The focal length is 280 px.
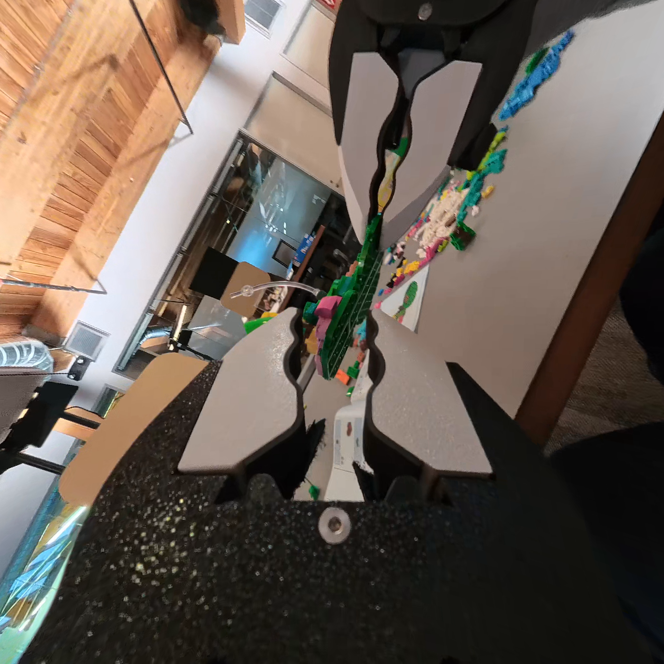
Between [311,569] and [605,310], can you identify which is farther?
[605,310]

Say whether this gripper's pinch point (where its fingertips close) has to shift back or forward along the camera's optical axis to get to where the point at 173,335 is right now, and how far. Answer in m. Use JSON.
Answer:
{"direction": "forward", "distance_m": 1.628}

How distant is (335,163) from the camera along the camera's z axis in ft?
13.847

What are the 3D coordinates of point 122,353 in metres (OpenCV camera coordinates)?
(-2.817, 0.296, 3.754)

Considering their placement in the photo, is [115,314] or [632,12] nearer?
[632,12]

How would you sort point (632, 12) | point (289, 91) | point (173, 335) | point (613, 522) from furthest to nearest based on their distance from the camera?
1. point (289, 91)
2. point (173, 335)
3. point (632, 12)
4. point (613, 522)

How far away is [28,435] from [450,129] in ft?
3.642

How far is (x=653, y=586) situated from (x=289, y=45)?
5689mm

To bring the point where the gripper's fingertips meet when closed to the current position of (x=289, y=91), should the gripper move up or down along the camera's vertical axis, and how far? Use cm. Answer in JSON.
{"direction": "up", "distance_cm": 342.9}

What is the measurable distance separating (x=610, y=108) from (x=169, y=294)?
5.392 m

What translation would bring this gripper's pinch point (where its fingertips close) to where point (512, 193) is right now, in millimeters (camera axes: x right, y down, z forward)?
(190, -136, 150)

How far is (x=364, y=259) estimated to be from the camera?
158 mm

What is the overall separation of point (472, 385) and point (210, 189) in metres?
4.575

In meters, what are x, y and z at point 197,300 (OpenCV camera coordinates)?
(-2.378, -0.559, 4.918)

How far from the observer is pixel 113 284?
3.652m

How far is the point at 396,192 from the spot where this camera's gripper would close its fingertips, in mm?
76

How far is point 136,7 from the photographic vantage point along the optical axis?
7.977ft

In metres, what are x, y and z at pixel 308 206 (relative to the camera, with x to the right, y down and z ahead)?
(-0.353, -1.889, 4.210)

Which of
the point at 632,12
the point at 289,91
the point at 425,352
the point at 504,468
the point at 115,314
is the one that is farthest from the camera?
the point at 289,91

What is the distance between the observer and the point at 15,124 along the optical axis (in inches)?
89.71

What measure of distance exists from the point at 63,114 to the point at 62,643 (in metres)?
3.719

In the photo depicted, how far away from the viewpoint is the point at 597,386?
77.1 cm

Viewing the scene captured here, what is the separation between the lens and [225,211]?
3.993 metres

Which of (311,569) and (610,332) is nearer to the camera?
(311,569)

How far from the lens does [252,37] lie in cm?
379.0

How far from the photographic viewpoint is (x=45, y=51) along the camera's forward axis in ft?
7.449

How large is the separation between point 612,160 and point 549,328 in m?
0.135
